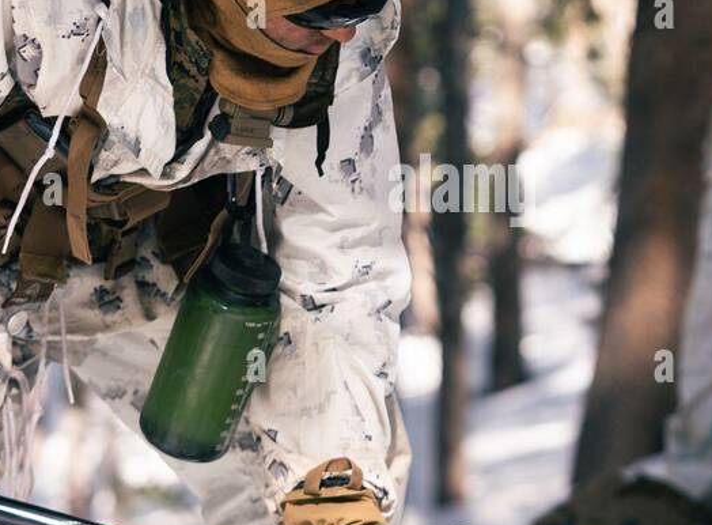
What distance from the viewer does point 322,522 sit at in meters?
3.15

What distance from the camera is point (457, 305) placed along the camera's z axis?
12.9 metres

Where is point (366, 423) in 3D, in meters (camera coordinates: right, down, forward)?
(0.02, 0.28, 3.28)

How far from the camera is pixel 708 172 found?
17.8ft

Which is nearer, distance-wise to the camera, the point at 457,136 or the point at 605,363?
the point at 605,363

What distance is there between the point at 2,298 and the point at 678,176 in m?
3.86

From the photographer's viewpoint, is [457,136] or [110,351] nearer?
[110,351]

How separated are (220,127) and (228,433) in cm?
58

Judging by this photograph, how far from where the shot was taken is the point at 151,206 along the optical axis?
3192 millimetres

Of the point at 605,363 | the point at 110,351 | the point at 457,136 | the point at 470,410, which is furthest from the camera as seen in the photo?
the point at 470,410

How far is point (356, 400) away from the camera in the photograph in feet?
10.8

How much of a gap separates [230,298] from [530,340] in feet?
59.4

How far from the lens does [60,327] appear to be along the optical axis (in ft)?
11.0

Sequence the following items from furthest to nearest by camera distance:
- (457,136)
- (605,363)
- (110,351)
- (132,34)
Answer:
(457,136) → (605,363) → (110,351) → (132,34)

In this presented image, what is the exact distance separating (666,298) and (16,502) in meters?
4.03

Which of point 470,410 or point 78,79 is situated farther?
point 470,410

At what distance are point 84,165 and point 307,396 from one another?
23.5 inches

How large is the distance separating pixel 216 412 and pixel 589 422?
3830mm

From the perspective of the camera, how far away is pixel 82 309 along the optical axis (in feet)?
11.1

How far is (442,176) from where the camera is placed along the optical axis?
7.50 metres

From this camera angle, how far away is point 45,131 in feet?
9.97

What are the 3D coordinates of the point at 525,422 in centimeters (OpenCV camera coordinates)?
(138, 131, 1545)

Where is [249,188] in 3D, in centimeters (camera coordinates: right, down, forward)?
(-18, -13, 329)
